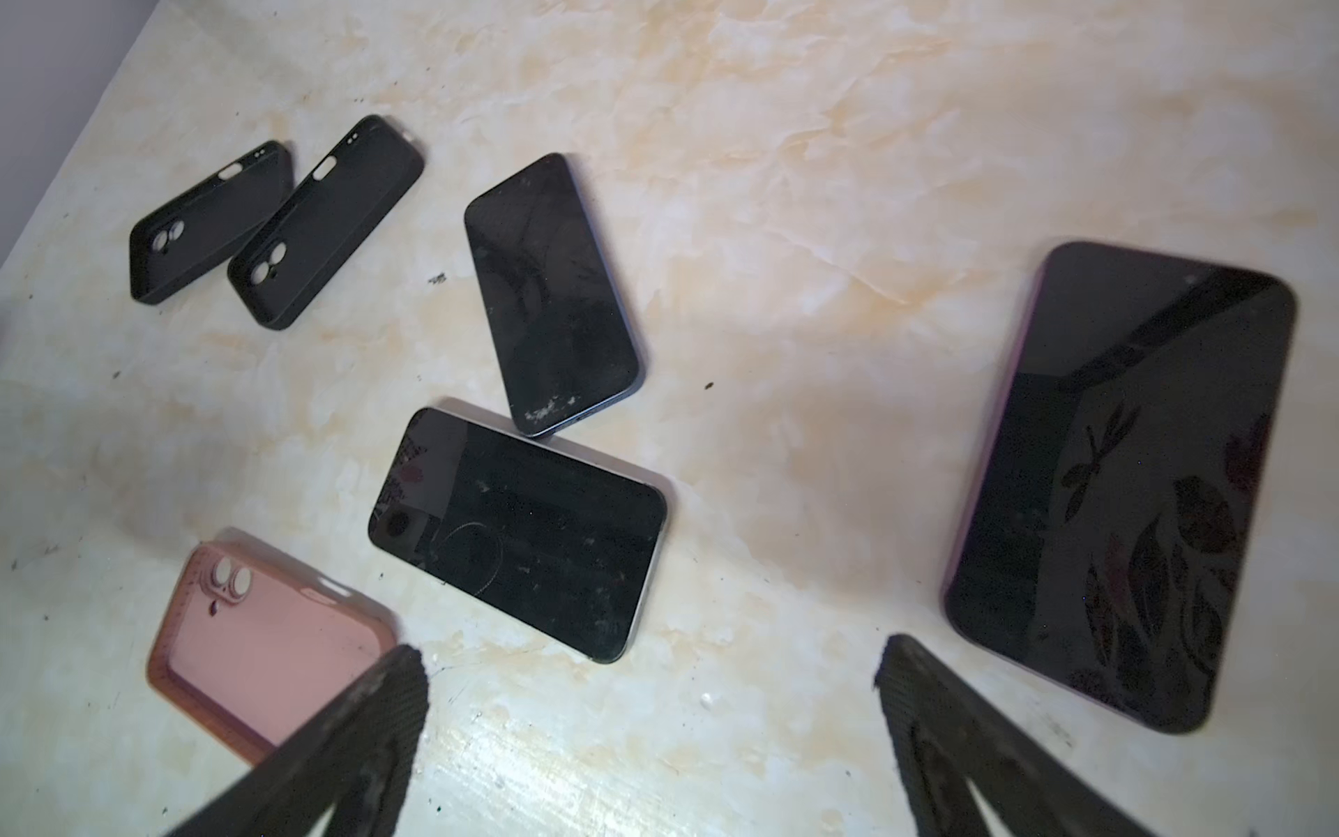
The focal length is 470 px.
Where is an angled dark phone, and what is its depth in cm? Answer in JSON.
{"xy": [565, 347], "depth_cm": 23.5}
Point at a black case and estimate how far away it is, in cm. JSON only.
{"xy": [337, 207], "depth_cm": 32.5}
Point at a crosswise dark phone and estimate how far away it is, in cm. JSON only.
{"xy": [509, 518], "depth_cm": 21.9}
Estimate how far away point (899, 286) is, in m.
0.203
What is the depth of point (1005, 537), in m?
0.161
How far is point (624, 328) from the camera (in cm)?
22.7
